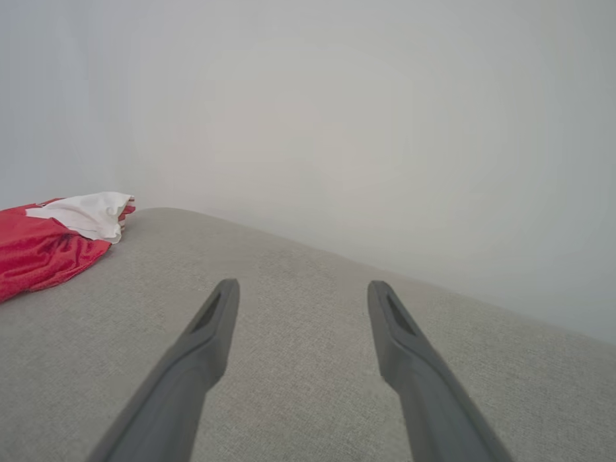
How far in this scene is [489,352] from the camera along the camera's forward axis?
1.029 feet

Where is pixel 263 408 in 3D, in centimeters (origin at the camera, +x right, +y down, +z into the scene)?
(-3.5, 13.8, 25.4)

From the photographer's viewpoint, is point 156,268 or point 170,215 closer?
point 156,268

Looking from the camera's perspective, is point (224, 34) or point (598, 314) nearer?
point (598, 314)

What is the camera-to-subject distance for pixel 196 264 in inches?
17.37

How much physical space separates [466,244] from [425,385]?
1.613 ft

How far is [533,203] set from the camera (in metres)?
0.451

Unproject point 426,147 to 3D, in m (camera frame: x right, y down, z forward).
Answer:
(0.174, -0.122, 0.486)

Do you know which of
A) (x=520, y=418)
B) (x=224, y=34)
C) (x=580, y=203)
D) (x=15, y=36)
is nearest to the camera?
(x=520, y=418)

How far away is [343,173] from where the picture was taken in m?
0.561

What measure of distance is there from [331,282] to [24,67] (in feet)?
3.026

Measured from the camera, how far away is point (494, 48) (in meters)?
0.405

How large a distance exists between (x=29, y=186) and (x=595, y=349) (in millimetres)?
1192

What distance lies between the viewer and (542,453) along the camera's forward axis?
8.92 inches

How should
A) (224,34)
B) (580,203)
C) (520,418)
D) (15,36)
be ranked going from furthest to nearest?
(15,36)
(224,34)
(580,203)
(520,418)

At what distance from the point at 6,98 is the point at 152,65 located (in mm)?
425

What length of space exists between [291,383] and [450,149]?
0.382 m

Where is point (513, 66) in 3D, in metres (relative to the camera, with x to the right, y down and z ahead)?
(0.252, -0.202, 0.404)

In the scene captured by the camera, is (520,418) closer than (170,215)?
Yes

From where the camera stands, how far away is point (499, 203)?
47.0 centimetres

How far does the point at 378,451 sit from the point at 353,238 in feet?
1.313

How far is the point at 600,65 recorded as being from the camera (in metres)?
0.367

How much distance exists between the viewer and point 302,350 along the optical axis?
0.305 m
